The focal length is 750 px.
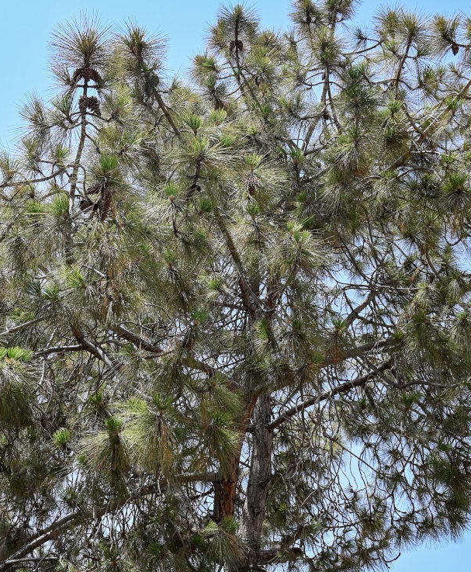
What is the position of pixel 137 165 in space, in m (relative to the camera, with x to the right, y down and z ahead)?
(-0.61, -0.75, 4.72)

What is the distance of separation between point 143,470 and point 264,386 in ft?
3.83

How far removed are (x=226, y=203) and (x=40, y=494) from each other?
2.36 meters

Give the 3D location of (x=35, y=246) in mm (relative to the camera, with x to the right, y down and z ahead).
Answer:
(-1015, -200, 3853)

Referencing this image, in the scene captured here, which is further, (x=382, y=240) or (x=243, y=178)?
(x=382, y=240)

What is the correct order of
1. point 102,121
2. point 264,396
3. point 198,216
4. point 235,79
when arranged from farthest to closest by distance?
point 235,79 → point 264,396 → point 102,121 → point 198,216

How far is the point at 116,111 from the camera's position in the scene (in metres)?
4.69

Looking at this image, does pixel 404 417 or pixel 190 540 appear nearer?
pixel 190 540

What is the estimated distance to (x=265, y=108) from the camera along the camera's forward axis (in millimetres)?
6211

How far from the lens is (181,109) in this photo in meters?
5.61

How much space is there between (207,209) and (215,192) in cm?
12

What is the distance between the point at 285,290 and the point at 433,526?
115 inches

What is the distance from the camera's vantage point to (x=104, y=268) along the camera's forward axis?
12.2 ft

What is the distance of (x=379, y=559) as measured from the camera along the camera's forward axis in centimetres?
624

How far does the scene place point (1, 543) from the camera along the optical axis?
5.44m

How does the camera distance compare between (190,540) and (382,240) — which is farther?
(382,240)

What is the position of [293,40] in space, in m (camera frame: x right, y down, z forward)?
(0.56, -2.36, 7.34)

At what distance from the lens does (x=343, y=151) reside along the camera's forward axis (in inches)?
192

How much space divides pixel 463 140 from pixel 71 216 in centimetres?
355

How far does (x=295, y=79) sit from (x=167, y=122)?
1.27 metres

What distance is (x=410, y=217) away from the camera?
17.7 feet

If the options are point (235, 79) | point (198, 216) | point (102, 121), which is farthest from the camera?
point (235, 79)

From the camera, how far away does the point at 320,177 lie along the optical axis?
5.51m
